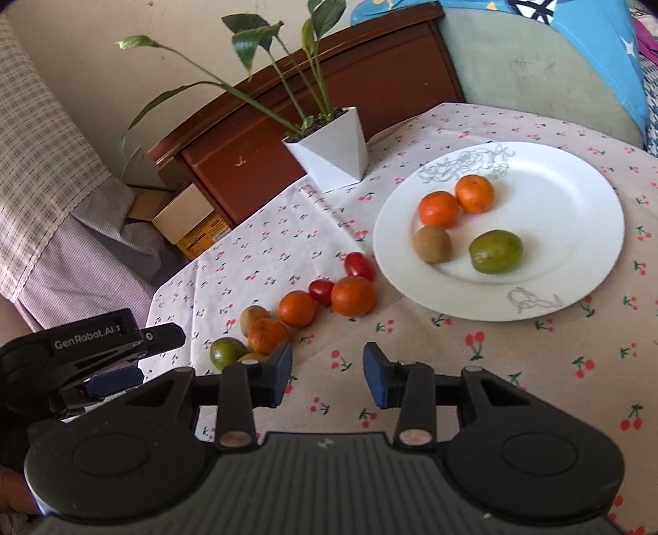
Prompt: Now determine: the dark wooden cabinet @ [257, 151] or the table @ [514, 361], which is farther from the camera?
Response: The dark wooden cabinet

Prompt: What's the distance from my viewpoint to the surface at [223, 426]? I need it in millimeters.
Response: 61 millimeters

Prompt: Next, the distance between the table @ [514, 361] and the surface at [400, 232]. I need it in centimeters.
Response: 13.7 centimeters

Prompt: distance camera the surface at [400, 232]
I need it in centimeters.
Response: 24.0 centimeters

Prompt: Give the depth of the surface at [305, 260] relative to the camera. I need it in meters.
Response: 0.299 meters

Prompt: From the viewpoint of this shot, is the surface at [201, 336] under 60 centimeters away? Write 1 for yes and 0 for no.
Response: 1

